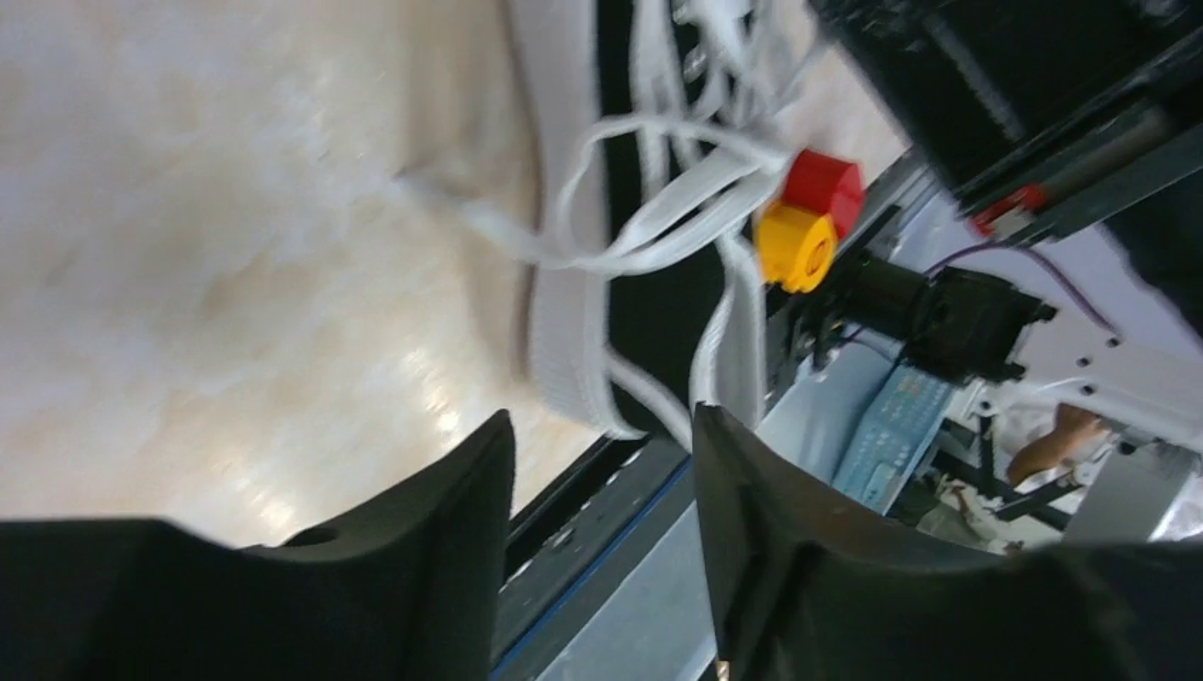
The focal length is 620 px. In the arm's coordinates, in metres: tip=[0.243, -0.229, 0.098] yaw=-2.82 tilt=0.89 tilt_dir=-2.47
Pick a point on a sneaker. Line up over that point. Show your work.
Sneaker: pixel (657, 100)
Where the gripper would land: (407, 300)
Offset right in the picture ≈ 0.058 m
Offset up in the picture ≈ 0.060 m
Picture right, in the arm's axes = (cos(yaw), sin(yaw)) = (cos(-2.82), sin(-2.82)) = (-0.949, -0.316)
Picture up, in the arm's axes = (-sin(yaw), cos(yaw)) = (0.316, -0.949)
Move = offset right · picture right + offset up · picture up = 0.058 · (-0.949, -0.316) + 0.060 · (0.316, -0.949) = (-0.036, -0.075) m
Target = tip + move = (0.243, -0.229) + (-0.036, -0.075) = (0.207, -0.304) m
Length of the move = √((-0.036)² + (-0.075)²) = 0.083 m
Lined up before the move (within 0.02 m)? 0.083 ≥ 0.02, so no
